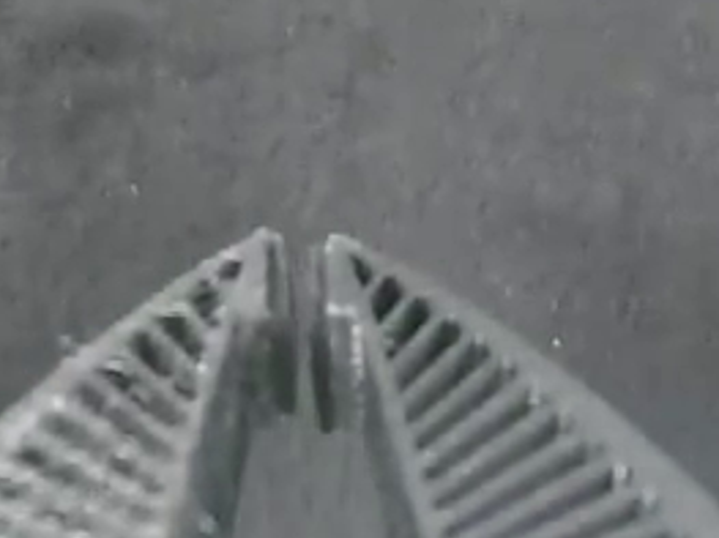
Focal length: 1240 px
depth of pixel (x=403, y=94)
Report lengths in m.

0.198 metres

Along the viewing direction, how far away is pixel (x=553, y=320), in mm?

185 millimetres

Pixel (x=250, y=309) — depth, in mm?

117 millimetres

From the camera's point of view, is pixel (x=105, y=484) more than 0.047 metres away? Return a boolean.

true

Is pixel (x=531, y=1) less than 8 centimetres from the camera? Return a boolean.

false

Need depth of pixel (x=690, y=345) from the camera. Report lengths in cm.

18.3 centimetres

